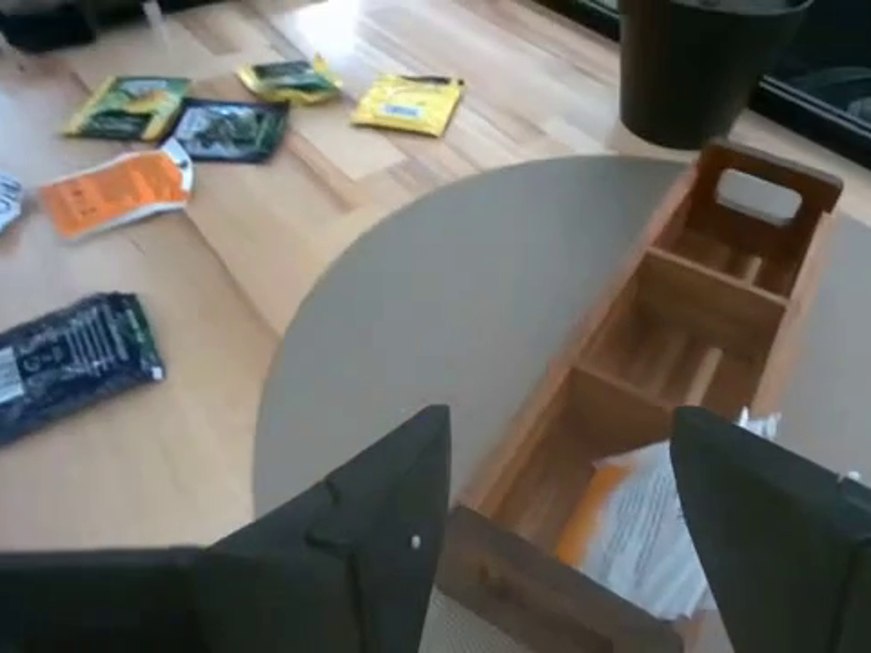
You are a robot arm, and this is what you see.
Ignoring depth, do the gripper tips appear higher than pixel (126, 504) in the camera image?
Yep

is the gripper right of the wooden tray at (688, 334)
Nope

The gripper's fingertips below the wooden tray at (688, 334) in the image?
Yep

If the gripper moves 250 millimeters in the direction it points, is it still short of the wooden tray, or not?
Nope

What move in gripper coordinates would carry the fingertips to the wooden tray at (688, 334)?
74 millimeters to the right, 46 millimeters down, 168 millimeters forward

